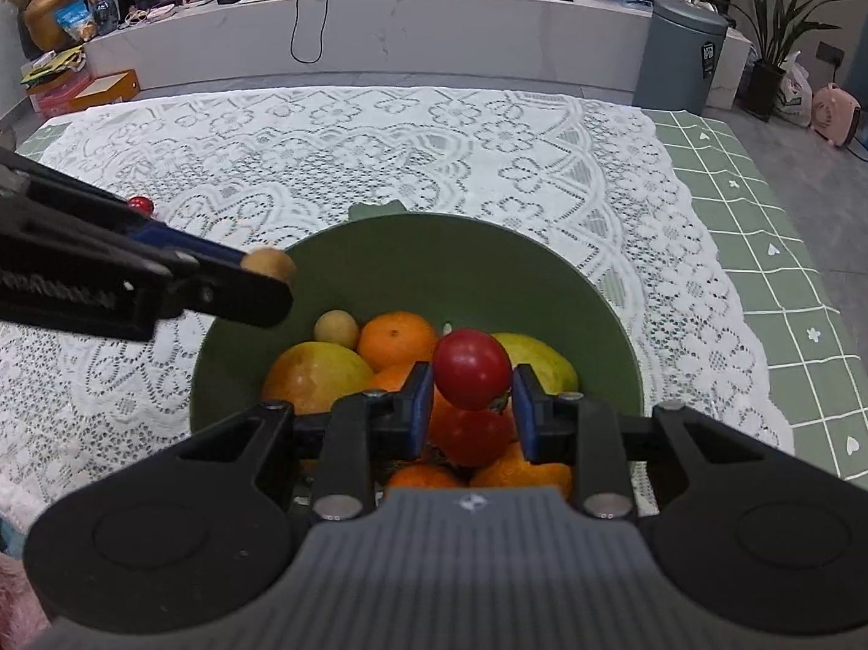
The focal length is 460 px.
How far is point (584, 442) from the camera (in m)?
0.08
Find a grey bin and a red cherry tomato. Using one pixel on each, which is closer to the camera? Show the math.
Grey bin: pixel (684, 44), depth ≈ 116.1 cm
Red cherry tomato: pixel (472, 366), depth ≈ 14.5 cm
Depths: 14.5 < 116.1
Closer: red cherry tomato
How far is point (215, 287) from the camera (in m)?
0.12
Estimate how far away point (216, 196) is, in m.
0.38
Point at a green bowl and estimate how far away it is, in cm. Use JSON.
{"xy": [458, 271], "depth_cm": 26.1}
